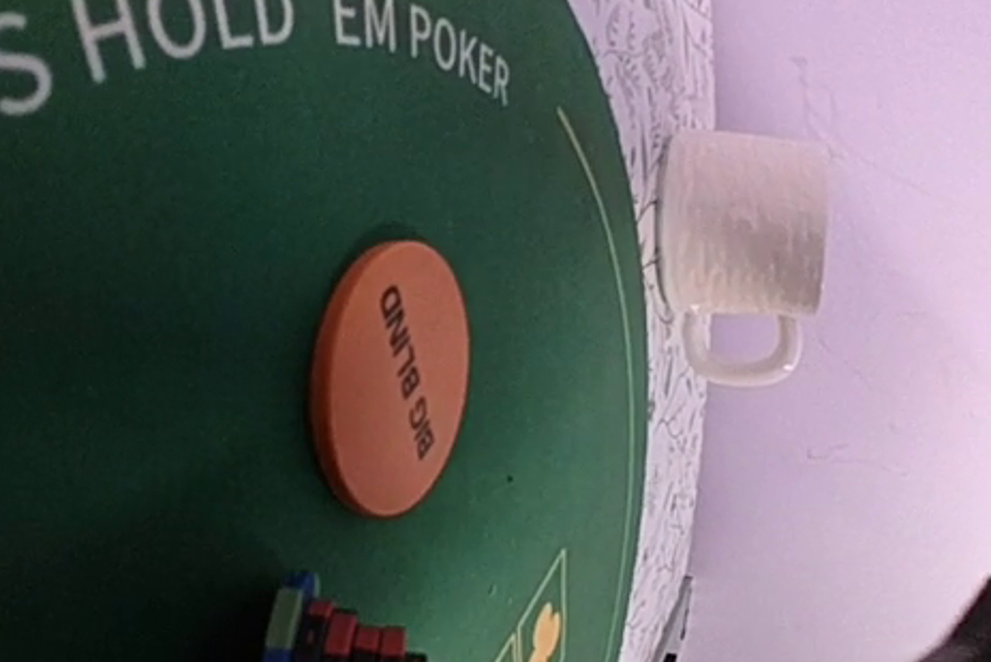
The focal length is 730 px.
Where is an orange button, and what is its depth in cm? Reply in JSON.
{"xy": [392, 345], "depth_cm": 12.2}
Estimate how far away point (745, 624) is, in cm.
71.4
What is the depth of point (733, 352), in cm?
65.0
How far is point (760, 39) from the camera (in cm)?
55.4
